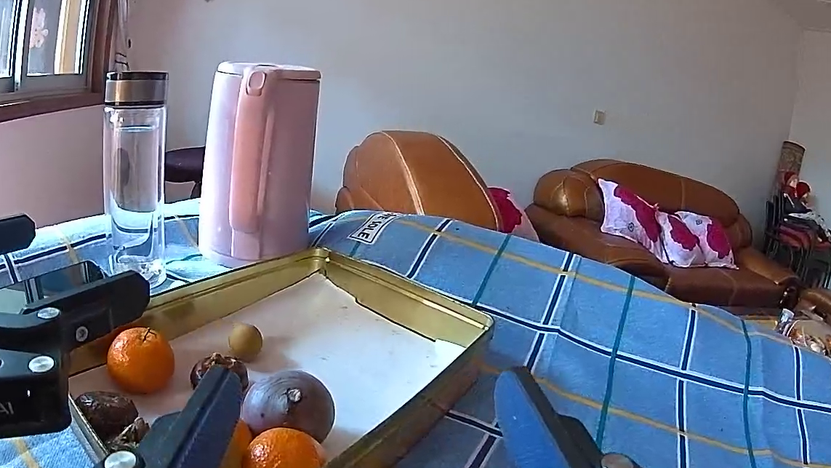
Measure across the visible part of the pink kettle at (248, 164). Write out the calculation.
Real size ≈ 12.3 cm
Edge pixels: (204, 161), (312, 169)
Size in the image = √((312 - 204)² + (169 - 161)²) = 108 px
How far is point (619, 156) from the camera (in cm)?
265.7
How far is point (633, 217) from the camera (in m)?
2.117
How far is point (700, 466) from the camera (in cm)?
24.2
